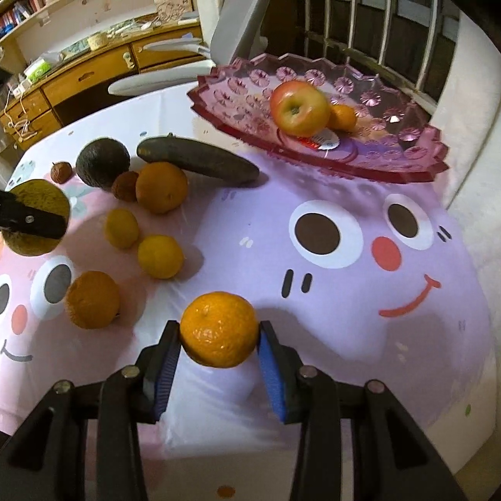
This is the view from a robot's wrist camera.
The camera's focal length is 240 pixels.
**If you kept only the pixel columns with index below width / 2, would the avocado still be visible?**
yes

**Which of the dark green cucumber or the mandarin at (219, 330) leaves more empty space between itself and the top of the image?**
the mandarin

**If the camera may only move in a straight line, which of the mandarin at (219, 330) or the apple is the longer trip to bump?**
the apple

**Turning the photo upside down by spinning it 180 degrees, on which side would the avocado appear, left or right?**
right

**Which half, top or bottom, does the small orange at (343, 116) occupy after the frame is given a three-quarter turn anticlockwise?**
bottom

**With the camera turned upside down around its lens axis, which side of the apple would the dark green cucumber be on, right or left?**
right

